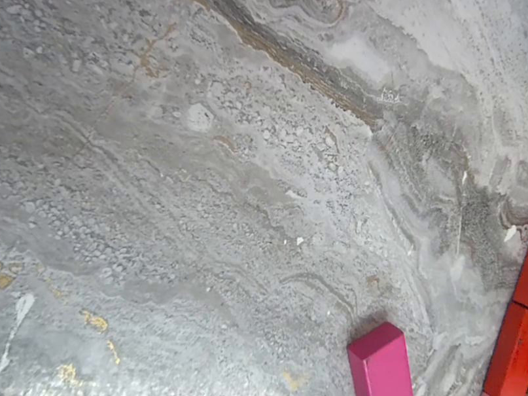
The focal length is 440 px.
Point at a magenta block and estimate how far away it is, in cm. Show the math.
Position in the image: (377, 353)
Endpoints: (355, 393), (411, 383)
Size in the image = √((411 − 355)² + (393 − 383)²) = 57 px
Physical size ≈ 3.1 cm
Depth = focal length × physical size / size in the image = 440 × 3.1 / 57 = 23.9 cm
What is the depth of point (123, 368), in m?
0.172
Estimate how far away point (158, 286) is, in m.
0.173
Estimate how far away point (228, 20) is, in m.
0.171
